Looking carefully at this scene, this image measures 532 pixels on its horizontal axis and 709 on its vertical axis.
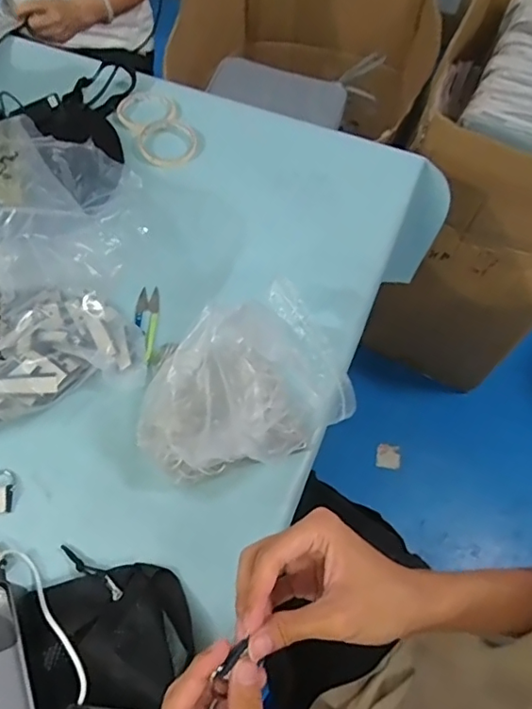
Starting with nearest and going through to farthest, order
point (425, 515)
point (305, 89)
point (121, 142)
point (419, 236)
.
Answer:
point (121, 142)
point (419, 236)
point (305, 89)
point (425, 515)

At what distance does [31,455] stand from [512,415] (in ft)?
4.152

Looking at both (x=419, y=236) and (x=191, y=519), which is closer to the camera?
(x=191, y=519)

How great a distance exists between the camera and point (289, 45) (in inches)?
64.82

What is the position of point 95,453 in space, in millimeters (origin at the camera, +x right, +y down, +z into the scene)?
(-186, 109, 577)

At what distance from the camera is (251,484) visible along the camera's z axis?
0.559m

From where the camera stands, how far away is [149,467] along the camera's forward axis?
0.565m

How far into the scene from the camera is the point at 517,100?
3.656 feet

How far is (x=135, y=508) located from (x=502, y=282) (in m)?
0.963

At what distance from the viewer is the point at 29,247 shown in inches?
22.66

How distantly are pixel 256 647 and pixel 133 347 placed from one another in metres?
0.377

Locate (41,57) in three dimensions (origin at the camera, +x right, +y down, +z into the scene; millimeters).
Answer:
(-386, -511, 943)

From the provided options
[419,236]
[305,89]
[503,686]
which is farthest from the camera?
[305,89]

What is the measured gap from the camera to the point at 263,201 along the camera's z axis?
31.22 inches

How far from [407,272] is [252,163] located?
445 millimetres

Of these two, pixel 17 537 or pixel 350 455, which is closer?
pixel 17 537

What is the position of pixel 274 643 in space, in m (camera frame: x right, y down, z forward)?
(0.005, 0.185, 0.333)

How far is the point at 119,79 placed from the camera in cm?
94.8

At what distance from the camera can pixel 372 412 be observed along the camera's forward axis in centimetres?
142.8

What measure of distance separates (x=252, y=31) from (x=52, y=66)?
3.058 ft

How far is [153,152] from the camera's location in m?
0.836

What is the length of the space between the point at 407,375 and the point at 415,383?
0.100 feet

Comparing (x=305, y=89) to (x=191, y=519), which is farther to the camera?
(x=305, y=89)
